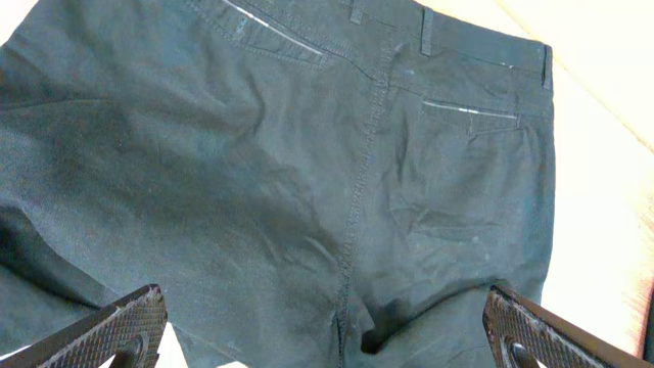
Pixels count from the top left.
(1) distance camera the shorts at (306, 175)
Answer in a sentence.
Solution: From where the picture was taken, the shorts at (306, 175) are about 28.8 cm away.
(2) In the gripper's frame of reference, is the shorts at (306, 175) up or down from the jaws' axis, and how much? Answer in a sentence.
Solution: The up/down offset of the shorts at (306, 175) from the tool axis, in gripper coordinates, is 4.7 cm down.
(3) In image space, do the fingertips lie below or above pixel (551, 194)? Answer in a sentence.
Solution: The fingertips appear below pixel (551, 194) in the picture.
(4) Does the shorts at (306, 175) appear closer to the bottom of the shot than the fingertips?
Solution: No.
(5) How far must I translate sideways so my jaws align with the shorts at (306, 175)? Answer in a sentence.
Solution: Measured sideways from the fingers, the position of the shorts at (306, 175) is 1.8 cm left.
